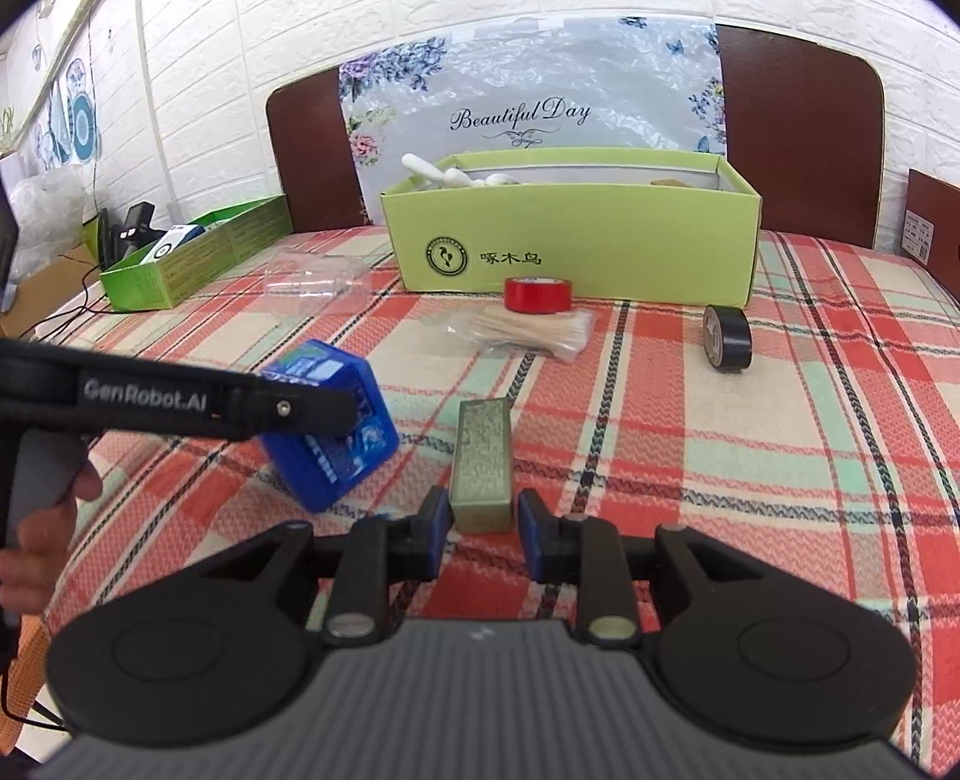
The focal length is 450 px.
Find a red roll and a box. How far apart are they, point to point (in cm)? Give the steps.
Red roll: pixel (525, 293), depth: about 28.4 cm
Box: pixel (591, 220), depth: about 27.8 cm
Offset across the image: about 6.8 cm
Depth offset = 28.4 - 27.8 = 0.6 cm
Total distance = sqrt(offset across the image^2 + depth offset^2) = sqrt(6.8^2 + 0.6^2) = 6.8 cm
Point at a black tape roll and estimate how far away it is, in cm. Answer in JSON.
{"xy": [728, 345], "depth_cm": 21.7}
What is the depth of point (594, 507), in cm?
17.1
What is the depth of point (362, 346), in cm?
31.0
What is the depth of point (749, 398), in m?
0.208
